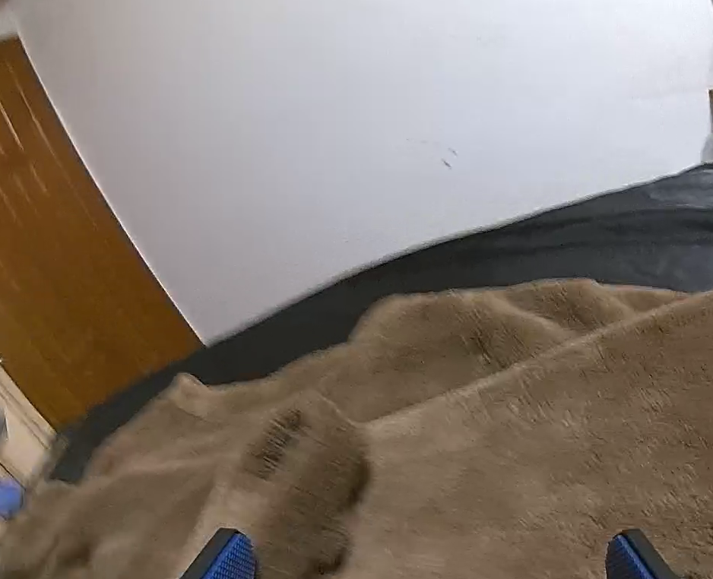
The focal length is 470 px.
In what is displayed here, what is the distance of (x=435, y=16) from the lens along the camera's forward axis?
129.6cm

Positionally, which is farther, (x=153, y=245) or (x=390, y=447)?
(x=153, y=245)

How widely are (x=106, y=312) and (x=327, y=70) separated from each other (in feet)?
3.688

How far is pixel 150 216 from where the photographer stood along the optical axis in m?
1.783

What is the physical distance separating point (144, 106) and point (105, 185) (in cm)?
38.3

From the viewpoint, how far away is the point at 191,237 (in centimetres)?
180.4

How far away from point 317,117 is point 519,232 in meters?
1.265

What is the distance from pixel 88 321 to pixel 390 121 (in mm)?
1227

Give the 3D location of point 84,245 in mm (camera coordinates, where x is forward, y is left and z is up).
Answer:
(1564, 1020, 219)

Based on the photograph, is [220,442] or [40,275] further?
[40,275]

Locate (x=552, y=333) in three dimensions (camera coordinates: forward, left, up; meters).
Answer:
(0.229, -0.101, -0.021)

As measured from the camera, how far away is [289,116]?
60.19 inches

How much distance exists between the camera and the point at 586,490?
5.63 inches

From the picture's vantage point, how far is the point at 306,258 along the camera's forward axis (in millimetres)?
1771

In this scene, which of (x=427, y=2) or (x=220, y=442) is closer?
(x=220, y=442)

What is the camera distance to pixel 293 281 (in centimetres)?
182.5

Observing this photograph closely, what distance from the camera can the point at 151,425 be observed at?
400mm

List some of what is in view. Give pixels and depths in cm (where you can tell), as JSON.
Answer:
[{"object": "brown fleece garment", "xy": [535, 472], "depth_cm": 16.2}, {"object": "wooden door", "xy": [2, 206]}]
